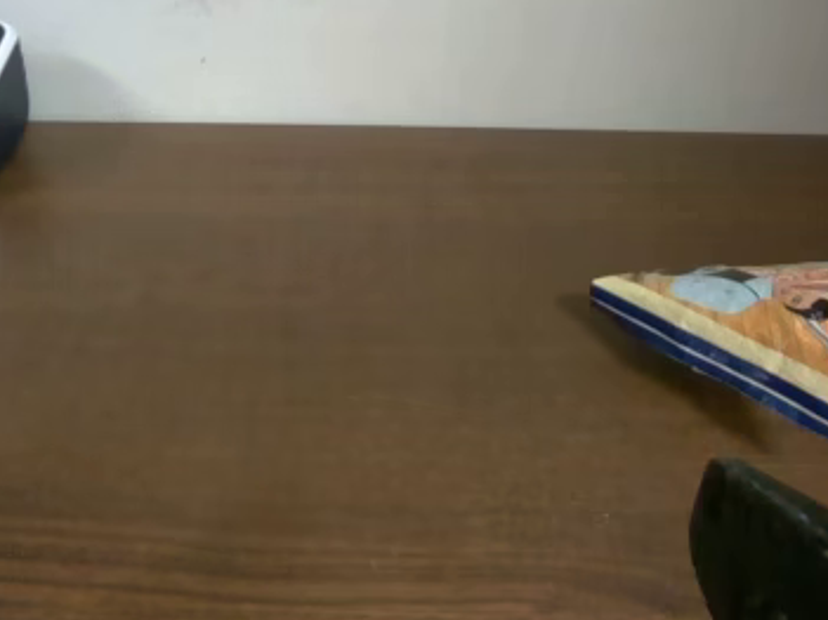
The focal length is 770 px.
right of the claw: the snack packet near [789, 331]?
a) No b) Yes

b)

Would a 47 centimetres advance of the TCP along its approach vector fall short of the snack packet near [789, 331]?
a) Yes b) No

b)

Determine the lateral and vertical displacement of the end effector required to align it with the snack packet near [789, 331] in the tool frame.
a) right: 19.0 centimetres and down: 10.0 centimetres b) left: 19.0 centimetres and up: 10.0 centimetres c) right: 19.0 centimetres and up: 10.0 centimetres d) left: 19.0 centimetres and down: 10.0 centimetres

a)

